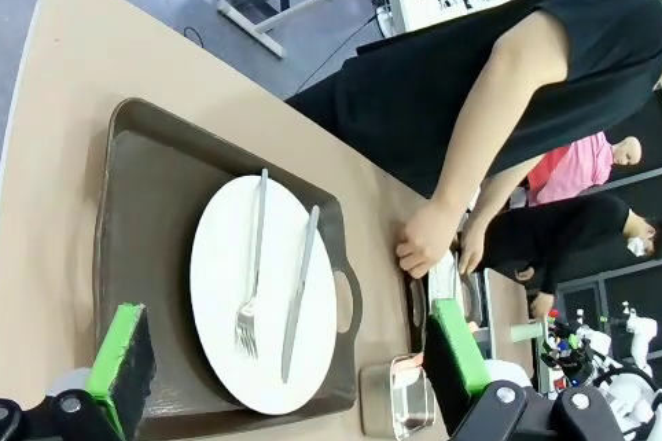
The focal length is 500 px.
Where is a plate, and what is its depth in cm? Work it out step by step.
Location: (225, 230)
Endpoints: (249, 176), (277, 414)
Apparent size = sqrt((277 - 249)^2 + (414 - 176)^2) = 240 px
Actual size ≈ 25.3 cm
Distance = focal length * actual size / apparent size = 500 * 25.3 / 240 = 52.7 cm
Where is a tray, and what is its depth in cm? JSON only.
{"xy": [168, 165], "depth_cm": 47.0}
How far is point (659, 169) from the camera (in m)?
3.145
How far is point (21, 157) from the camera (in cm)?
34.3
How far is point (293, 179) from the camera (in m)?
0.600
